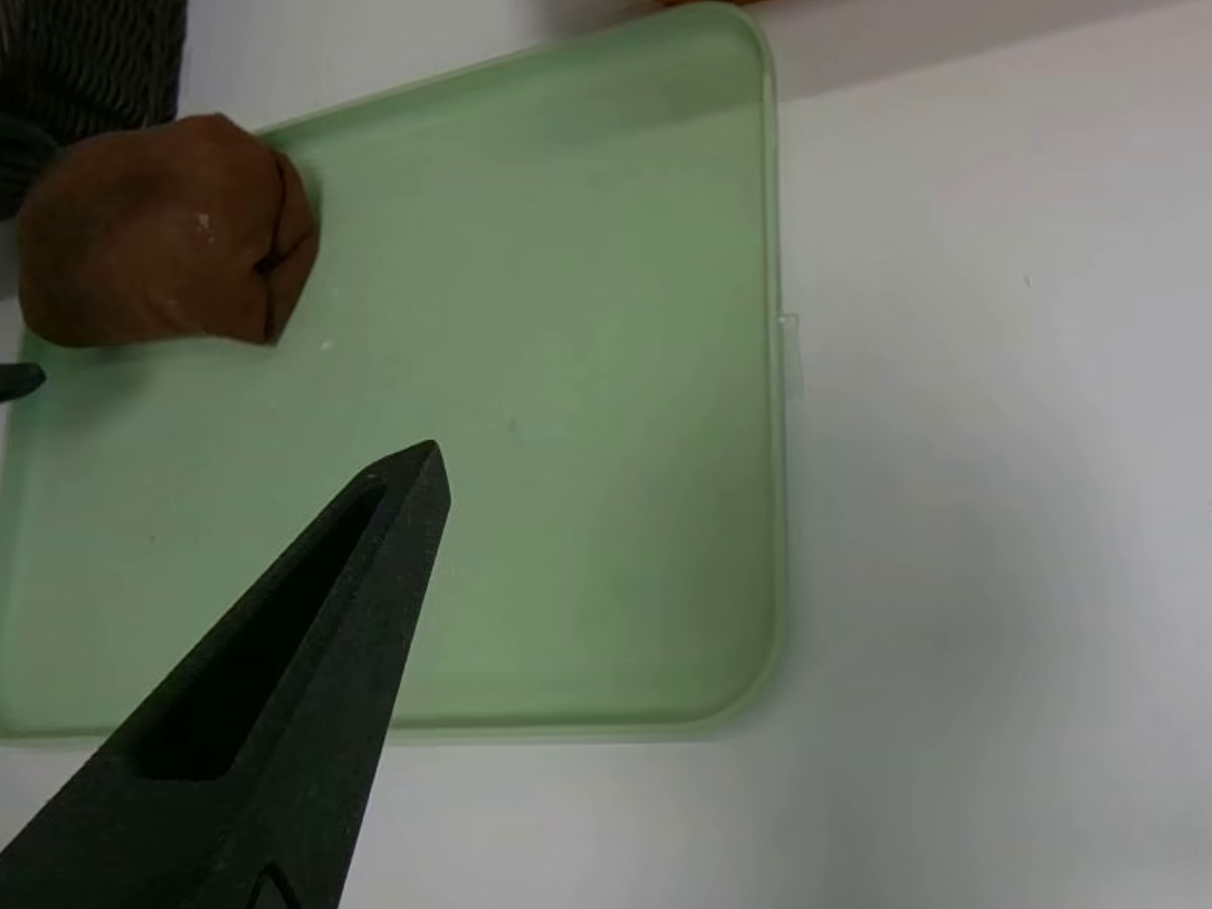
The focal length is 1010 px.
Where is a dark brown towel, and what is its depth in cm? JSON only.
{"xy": [166, 219], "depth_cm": 39.2}
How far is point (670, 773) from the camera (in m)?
0.32
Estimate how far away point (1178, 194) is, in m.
0.31
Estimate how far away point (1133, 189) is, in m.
0.31
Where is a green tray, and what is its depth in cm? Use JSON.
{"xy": [530, 322], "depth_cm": 38.3}
